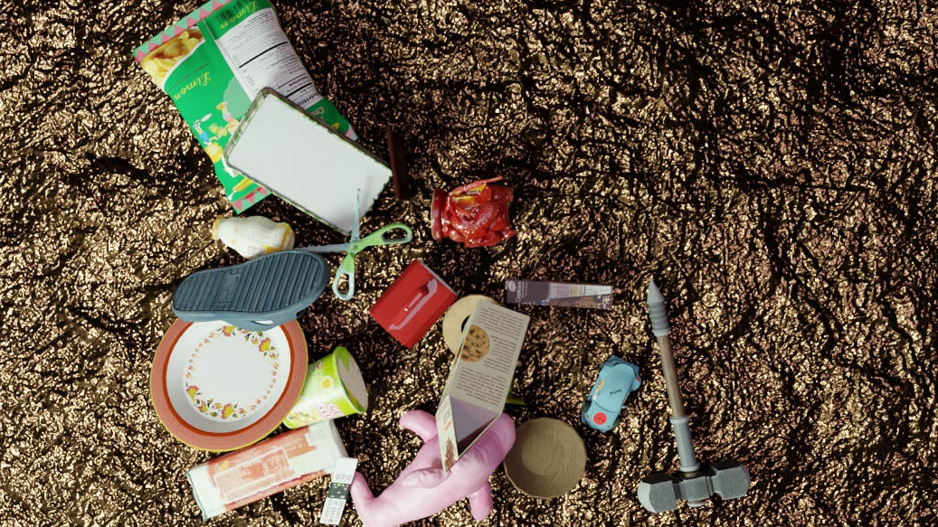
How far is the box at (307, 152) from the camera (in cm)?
109.7
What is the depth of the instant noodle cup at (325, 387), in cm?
115.2
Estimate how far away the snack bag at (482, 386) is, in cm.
106.2
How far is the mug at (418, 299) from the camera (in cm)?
111.9
